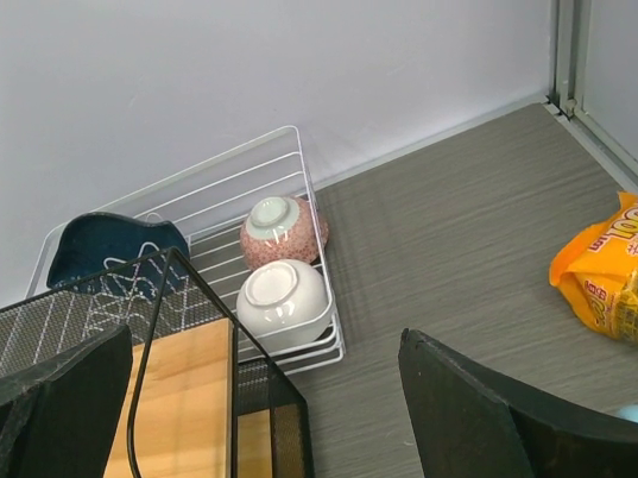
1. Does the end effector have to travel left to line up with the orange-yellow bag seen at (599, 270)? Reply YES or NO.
NO
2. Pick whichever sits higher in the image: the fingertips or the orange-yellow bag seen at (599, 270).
the orange-yellow bag seen at (599, 270)
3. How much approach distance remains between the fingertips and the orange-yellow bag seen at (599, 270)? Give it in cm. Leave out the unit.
16.0
